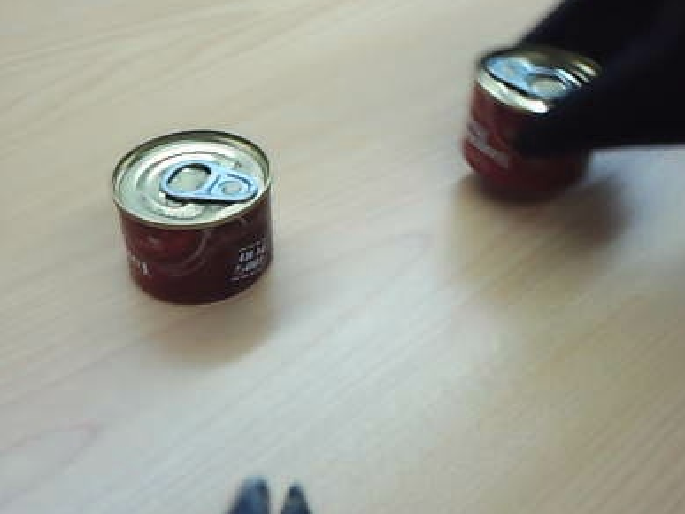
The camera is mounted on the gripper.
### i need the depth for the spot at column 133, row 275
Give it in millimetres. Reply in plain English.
In camera coordinates, the spot at column 133, row 275 has a depth of 300 millimetres.

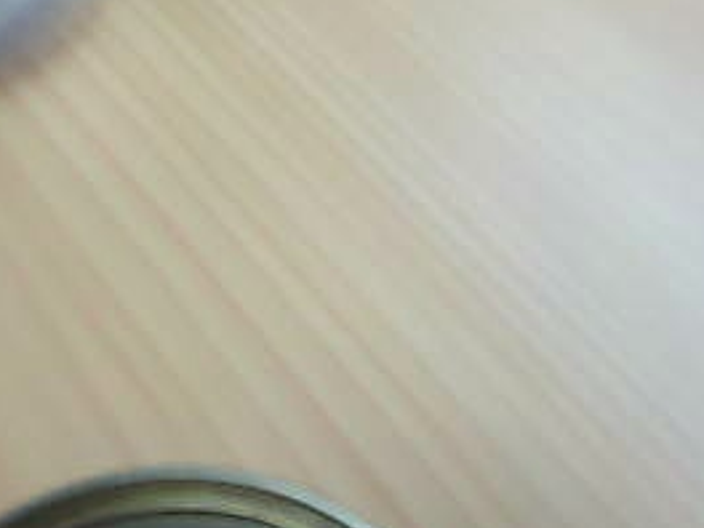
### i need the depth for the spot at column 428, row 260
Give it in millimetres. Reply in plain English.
In camera coordinates, the spot at column 428, row 260 has a depth of 176 millimetres.

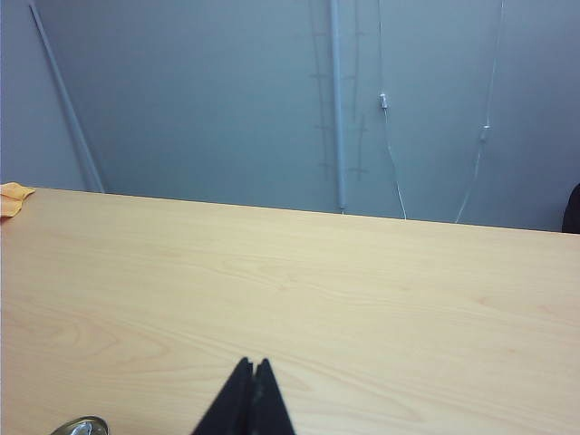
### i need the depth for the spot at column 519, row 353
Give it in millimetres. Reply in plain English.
In camera coordinates, the spot at column 519, row 353 has a depth of 456 millimetres.

